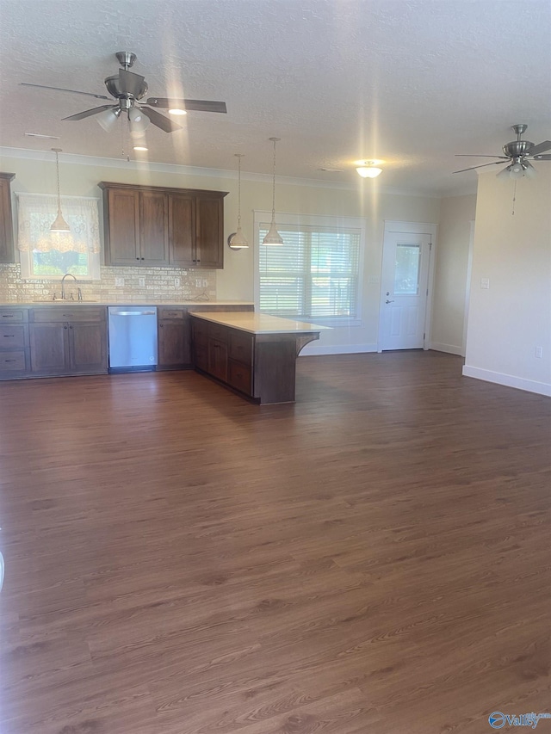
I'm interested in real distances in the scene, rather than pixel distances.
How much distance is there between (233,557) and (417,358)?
6551 millimetres

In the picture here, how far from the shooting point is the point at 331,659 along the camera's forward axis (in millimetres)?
1845

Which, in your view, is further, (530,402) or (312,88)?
(530,402)

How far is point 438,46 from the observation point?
3193 mm

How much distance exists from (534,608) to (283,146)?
5125 millimetres

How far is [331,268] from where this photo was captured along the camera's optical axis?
8492 millimetres

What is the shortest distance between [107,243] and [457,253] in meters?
5.66

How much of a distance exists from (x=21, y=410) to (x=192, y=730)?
411 centimetres

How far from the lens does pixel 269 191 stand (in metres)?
7.85

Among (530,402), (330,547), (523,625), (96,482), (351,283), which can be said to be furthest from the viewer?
(351,283)

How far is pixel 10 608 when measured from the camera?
6.85 ft

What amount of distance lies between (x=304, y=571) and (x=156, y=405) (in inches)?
126

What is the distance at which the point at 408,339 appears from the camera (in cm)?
931

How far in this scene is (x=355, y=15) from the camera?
9.30ft

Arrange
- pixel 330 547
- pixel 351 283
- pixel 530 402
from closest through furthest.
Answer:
pixel 330 547 < pixel 530 402 < pixel 351 283

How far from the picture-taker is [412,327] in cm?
932

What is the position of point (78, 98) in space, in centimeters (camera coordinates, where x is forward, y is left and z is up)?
(425, 162, 221)

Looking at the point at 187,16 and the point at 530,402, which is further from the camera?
the point at 530,402

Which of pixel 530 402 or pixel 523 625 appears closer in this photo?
pixel 523 625

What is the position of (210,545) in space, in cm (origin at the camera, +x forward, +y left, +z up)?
(262, 33, -91)

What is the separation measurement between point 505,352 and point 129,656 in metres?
5.86

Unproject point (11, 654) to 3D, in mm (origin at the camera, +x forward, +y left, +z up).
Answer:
(1835, 939, -1023)

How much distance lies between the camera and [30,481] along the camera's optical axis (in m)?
3.35
